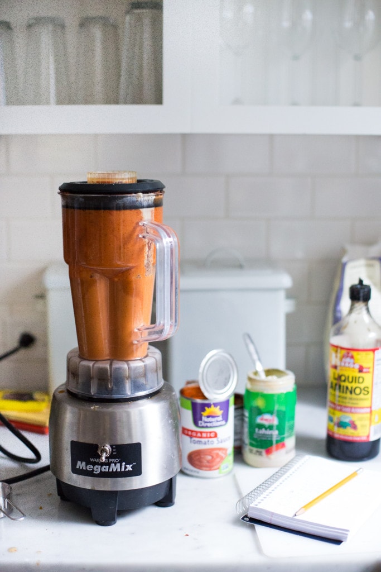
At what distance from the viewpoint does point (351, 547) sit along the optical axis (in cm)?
74

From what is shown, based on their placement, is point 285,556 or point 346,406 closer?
point 285,556

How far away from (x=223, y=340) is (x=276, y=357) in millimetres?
98

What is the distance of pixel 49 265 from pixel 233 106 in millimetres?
424

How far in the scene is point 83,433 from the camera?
0.77m

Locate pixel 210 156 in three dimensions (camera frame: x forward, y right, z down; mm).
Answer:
(1216, 38, -243)

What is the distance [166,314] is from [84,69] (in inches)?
15.9

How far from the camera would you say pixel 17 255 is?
116cm

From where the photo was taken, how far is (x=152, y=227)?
2.48 feet

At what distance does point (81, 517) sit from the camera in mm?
805

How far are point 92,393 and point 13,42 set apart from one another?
0.52 metres

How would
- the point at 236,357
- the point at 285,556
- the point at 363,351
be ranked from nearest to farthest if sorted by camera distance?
the point at 285,556
the point at 363,351
the point at 236,357

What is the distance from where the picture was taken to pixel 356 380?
36.6 inches

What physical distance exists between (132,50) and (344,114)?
0.33 meters

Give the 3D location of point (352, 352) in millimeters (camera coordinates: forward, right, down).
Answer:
(926, 231, 95)

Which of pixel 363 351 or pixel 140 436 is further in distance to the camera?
pixel 363 351

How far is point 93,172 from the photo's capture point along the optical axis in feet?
2.64

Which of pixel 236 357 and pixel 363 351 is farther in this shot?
pixel 236 357

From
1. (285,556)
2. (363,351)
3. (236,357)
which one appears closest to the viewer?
(285,556)

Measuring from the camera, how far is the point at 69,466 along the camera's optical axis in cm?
79

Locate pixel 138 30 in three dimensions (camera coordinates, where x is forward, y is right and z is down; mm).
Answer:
(929, -74, -365)

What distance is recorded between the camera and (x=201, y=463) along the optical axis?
35.8 inches

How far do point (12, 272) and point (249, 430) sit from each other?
0.51m
